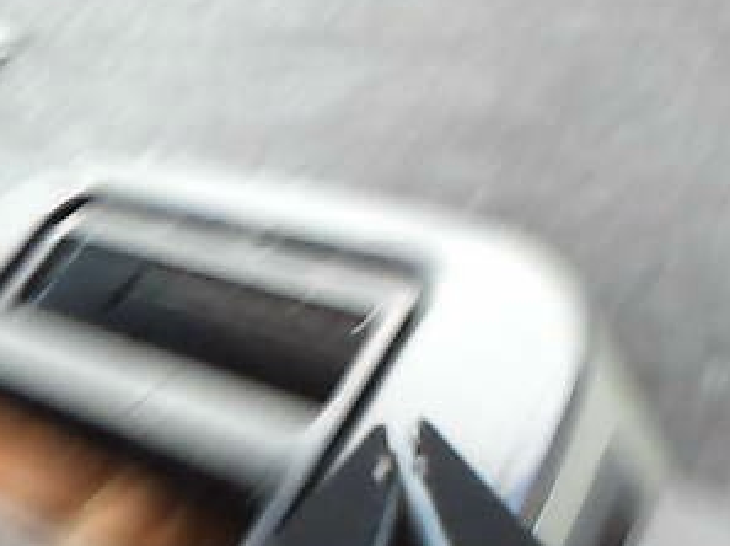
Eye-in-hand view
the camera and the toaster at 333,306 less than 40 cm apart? Yes.
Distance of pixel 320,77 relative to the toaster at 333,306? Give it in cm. Around 41.1 cm.
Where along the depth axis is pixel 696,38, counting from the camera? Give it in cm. Around 54.9 cm.
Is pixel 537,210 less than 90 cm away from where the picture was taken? Yes.
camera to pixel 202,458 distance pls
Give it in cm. Around 27.5 cm.
